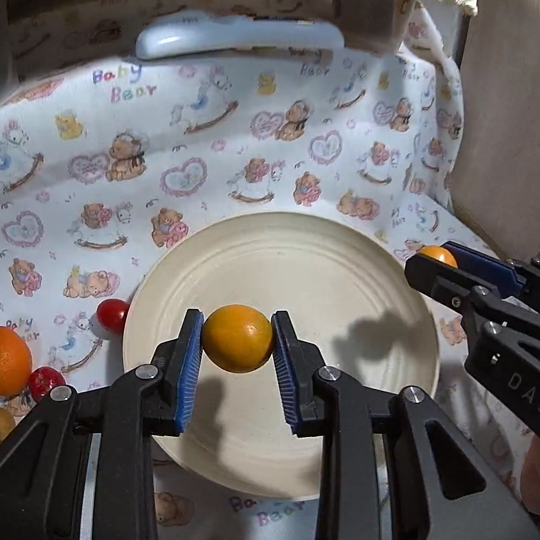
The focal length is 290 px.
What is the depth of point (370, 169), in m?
0.258
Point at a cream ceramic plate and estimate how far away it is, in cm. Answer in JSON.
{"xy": [348, 300], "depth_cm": 19.1}
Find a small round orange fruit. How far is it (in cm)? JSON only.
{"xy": [236, 333], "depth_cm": 10.4}
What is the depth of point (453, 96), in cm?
22.4
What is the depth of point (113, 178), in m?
0.183
